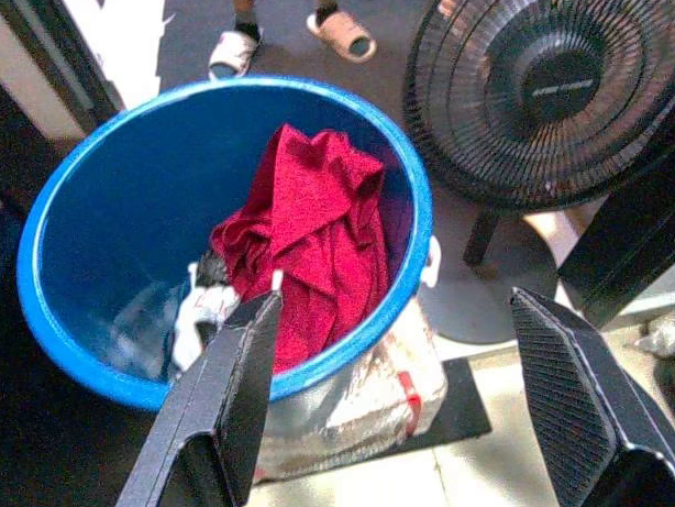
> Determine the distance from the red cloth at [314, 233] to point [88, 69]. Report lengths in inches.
approximately 39.8 in
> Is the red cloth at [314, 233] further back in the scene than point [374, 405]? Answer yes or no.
no
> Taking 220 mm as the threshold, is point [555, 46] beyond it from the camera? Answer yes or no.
yes
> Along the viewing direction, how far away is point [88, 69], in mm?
approximately 1101 mm
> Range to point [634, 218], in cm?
approximately 67.5 cm
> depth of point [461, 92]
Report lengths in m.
approximately 0.493 m
